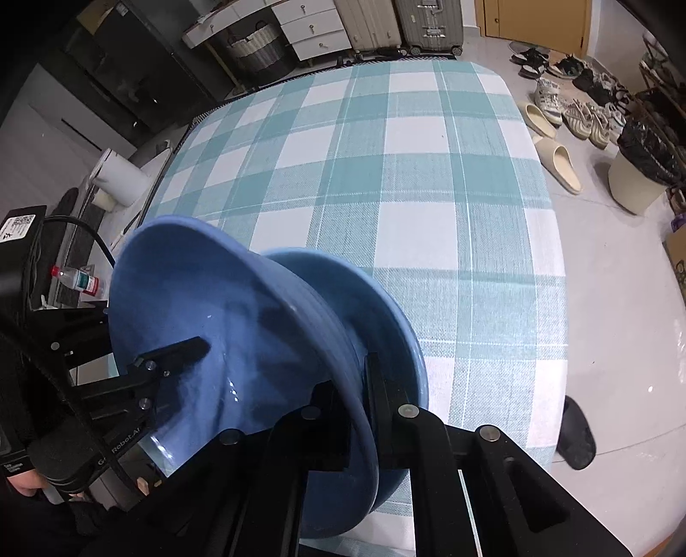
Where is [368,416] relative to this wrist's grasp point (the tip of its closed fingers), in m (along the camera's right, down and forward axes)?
(0.003, 0.002, -0.050)

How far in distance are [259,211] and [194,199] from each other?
172 millimetres

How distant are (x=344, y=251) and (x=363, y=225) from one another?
3.3 cm

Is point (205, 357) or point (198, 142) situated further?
point (198, 142)

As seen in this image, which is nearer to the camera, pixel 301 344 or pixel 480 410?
pixel 301 344

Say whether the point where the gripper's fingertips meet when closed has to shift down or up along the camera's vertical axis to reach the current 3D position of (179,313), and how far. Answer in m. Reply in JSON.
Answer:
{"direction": "up", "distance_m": 0.026}

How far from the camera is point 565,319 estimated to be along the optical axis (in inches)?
6.90

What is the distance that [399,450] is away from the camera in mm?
66

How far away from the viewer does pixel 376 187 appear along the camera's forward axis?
262mm

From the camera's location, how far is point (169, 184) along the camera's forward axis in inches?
16.19

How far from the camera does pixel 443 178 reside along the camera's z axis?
244 mm

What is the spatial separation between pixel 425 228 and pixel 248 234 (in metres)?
0.21

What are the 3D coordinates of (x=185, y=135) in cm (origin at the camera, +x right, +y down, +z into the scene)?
(-132.5, -125.9, 142.8)

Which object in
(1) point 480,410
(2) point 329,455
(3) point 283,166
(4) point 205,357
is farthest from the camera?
(3) point 283,166

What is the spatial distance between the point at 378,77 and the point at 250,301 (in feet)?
1.40

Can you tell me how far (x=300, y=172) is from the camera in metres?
0.30

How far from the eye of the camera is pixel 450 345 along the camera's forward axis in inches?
7.93

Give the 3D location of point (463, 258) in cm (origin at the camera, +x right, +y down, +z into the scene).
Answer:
(9.6, -3.4, 21.7)

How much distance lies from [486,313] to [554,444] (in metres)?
0.14

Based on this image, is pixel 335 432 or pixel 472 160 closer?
pixel 335 432

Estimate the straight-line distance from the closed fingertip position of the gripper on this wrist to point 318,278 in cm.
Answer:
5.6

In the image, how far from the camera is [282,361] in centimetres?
16.4

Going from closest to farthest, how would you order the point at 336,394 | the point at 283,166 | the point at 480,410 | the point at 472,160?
the point at 336,394 → the point at 480,410 → the point at 472,160 → the point at 283,166

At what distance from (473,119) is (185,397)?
1.364 feet

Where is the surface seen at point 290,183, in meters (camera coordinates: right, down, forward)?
(-0.081, -0.141, 0.298)

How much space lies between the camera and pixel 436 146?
0.844 ft

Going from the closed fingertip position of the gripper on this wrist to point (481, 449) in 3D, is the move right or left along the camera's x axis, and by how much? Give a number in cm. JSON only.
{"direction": "right", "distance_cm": 3.5}
